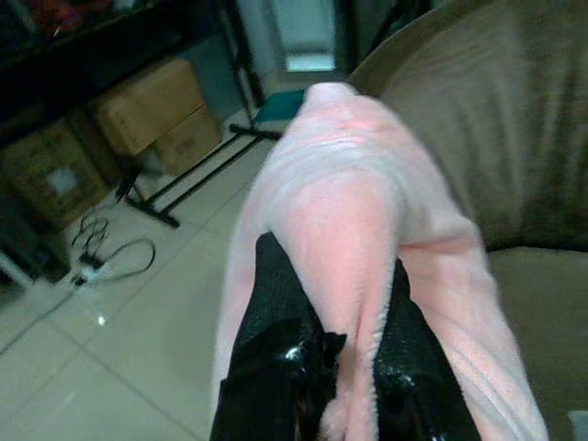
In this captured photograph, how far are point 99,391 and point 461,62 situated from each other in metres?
1.112

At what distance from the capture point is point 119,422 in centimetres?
92.1

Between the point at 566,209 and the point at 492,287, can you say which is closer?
the point at 492,287

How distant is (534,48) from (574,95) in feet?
0.251

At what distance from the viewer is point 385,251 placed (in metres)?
0.063

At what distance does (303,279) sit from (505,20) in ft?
1.815

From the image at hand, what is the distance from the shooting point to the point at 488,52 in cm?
47.5

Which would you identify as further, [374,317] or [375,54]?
[375,54]

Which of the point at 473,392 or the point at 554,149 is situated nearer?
the point at 473,392

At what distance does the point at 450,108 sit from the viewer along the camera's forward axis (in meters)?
0.475

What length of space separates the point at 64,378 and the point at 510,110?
1233mm

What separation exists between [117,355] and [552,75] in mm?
1168

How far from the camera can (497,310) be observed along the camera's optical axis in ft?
0.418

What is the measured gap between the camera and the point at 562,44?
45.9 cm

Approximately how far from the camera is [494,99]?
0.480 m

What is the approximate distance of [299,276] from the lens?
0.215 ft

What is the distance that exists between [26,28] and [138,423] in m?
1.161

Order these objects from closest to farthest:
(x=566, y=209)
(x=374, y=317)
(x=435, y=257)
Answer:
(x=374, y=317)
(x=435, y=257)
(x=566, y=209)

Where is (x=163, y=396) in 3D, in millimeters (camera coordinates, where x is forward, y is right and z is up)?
(943, -331, -454)

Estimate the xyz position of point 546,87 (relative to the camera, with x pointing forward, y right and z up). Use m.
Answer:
(0.471, 0.315, 0.162)

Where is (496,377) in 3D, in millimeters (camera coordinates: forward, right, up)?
(108, 58, -46)

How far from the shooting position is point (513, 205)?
0.528 metres

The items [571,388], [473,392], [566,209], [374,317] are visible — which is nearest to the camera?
[374,317]
